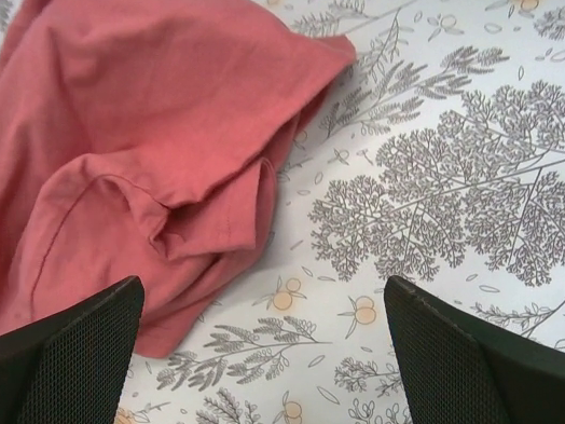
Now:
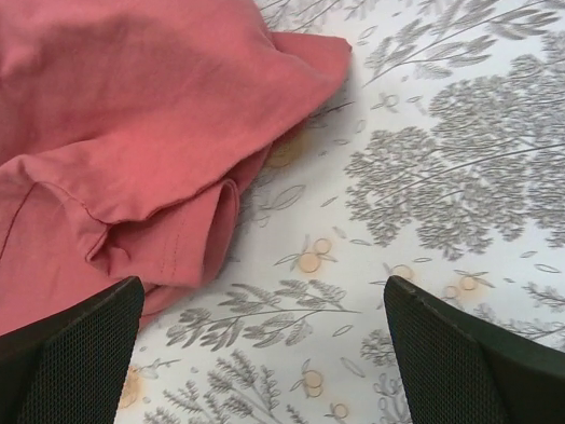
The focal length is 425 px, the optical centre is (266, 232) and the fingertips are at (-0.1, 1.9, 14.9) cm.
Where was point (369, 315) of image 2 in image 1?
[339, 344]
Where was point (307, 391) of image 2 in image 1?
[288, 422]
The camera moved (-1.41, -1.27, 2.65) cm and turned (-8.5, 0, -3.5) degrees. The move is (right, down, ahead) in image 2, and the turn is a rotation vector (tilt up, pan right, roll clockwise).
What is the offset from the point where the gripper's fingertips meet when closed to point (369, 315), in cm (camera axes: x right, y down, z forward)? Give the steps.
Same point in image 1: (339, 344)
Lens distortion: small
Corrected for the turn = (339, 344) rotated by (8.5, 0, 3.5) degrees = (332, 283)
Shift in x = 332 - 369 = -37 px
Pixels from centre = 332 - 266 = 66 px
Depth = (focal length * move right - pixels from centre * move ahead) / shift = (425 * (-1.41) - 66 * 2.65) / (-37) = (-599.25 - 174.9) / (-37) = -774.15 / (-37) = 20.9 cm
Right of the camera = (x - centre x) * depth / focal length = (369 - 266) * 20.9 / 425 = 5.1 cm
Down from the camera = (y - centre y) * depth / focal length = (315 - 232) * 20.9 / 425 = 4.1 cm
Offset = (right, down, depth) - fingertips = (5.1, 4.1, 20.9) - (-0.1, 1.9, 14.9) = (5.2, 2.2, 6.0) cm
Between the fingers? no
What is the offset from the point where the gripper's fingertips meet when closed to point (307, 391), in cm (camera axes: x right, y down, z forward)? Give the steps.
Same point in image 1: (288, 422)
Lens distortion: small
Corrected for the turn = (288, 422) rotated by (8.5, 0, 3.5) degrees = (278, 352)
Shift in y = 352 - 391 = -39 px
Pixels from centre = 352 - 232 = 120 px
Depth = (focal length * move down - pixels from centre * move ahead) / shift = (425 * (-1.27) - 120 * 2.65) / (-39) = (-539.75 - 318) / (-39) = -857.75 / (-39) = 22.0 cm
Right of the camera = (x - centre x) * depth / focal length = (307 - 266) * 22.0 / 425 = 2.1 cm
Down from the camera = (y - centre y) * depth / focal length = (391 - 232) * 22.0 / 425 = 8.2 cm
Offset = (right, down, depth) - fingertips = (2.1, 8.2, 22.0) - (-0.1, 1.9, 14.9) = (2.2, 6.3, 7.1) cm
Between the fingers? no
